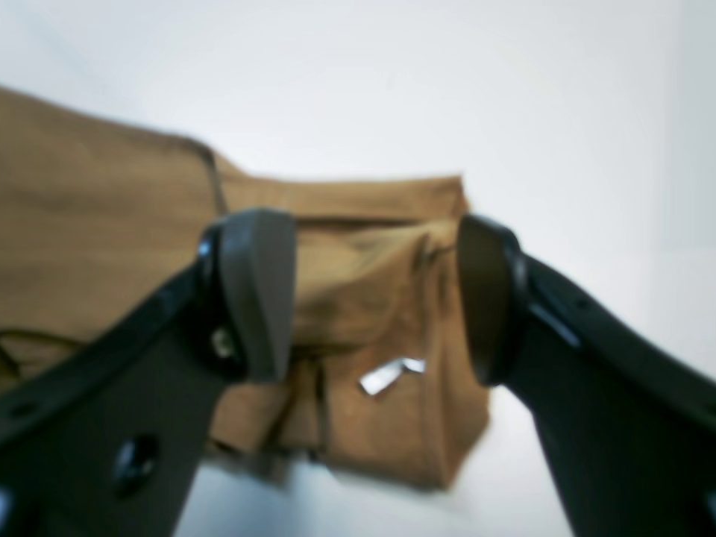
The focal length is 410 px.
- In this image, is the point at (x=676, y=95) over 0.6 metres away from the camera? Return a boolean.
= false
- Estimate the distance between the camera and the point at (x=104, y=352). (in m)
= 0.068
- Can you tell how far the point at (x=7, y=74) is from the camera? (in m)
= 0.295
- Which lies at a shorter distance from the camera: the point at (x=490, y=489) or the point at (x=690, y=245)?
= point at (x=490, y=489)
